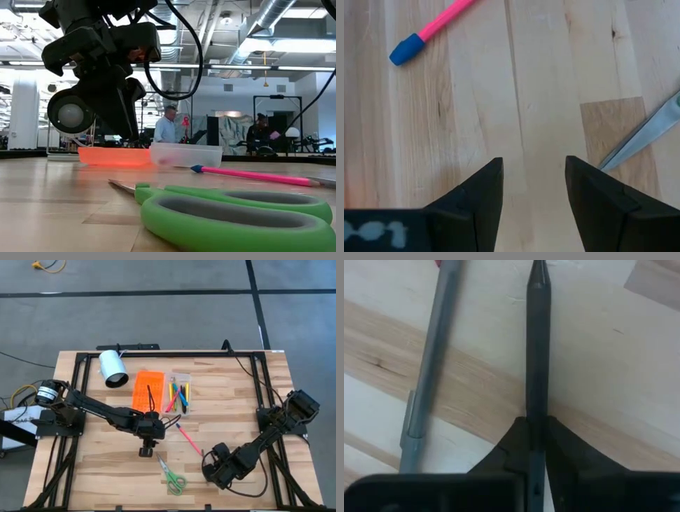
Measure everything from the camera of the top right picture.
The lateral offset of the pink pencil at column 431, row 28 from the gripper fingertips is 7.0 cm to the left.
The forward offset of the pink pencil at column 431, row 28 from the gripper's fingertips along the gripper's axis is 7.5 cm.
